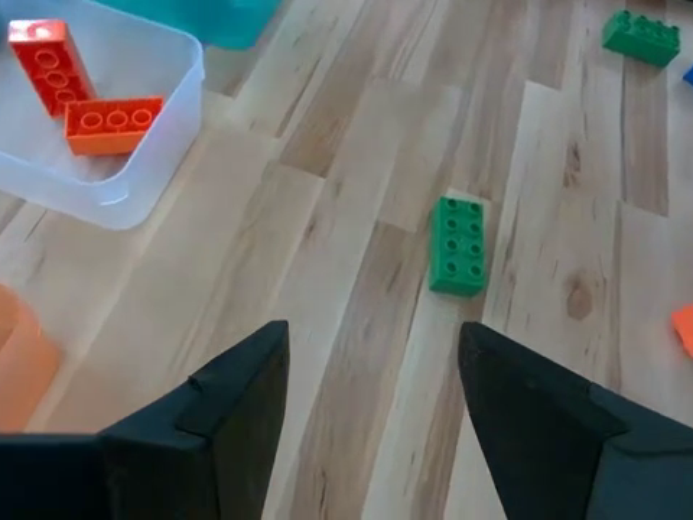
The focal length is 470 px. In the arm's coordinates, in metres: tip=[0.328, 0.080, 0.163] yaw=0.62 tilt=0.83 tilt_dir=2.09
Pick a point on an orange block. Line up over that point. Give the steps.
Orange block: pixel (42, 45)
Where the gripper would land: (324, 439)
Offset right in the image ≈ -0.183 m
Offset up in the image ≈ 0.217 m
Image right, in the arm's axes = (cos(yaw), sin(yaw)) = (cos(0.62), sin(0.62)) = (0.814, 0.581)
Image up, in the arm's axes = (-sin(yaw), cos(yaw)) = (-0.581, 0.814)
Move = offset right · image right + offset up · image up = -0.183 · (0.814, 0.581) + 0.217 · (-0.581, 0.814) = (-0.275, 0.070) m
Goal = tip + move = (0.328, 0.080) + (-0.275, 0.070) = (0.053, 0.150) m
Distance to move = √((-0.275)² + 0.070²) = 0.284 m
Lined up to begin with (within 0.02 m)? 0.284 ≥ 0.02, so no
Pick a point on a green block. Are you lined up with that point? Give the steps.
Green block: pixel (456, 244)
Where the gripper would land: (324, 439)
Offset right in the image ≈ 0.083 m
Offset up in the image ≈ 0.118 m
Image right, in the arm's axes = (cos(yaw), sin(yaw)) = (cos(0.62), sin(0.62)) = (0.814, 0.581)
Image up, in the arm's axes = (-sin(yaw), cos(yaw)) = (-0.581, 0.814)
Move = offset right · image right + offset up · image up = 0.083 · (0.814, 0.581) + 0.118 · (-0.581, 0.814) = (-0.001, 0.144) m
Goal = tip + move = (0.328, 0.080) + (-0.001, 0.144) = (0.327, 0.224) m
Distance to move = √((-0.001)² + 0.144²) = 0.144 m
Lined up (within 0.02 m)? 0.144 ≥ 0.02, so no
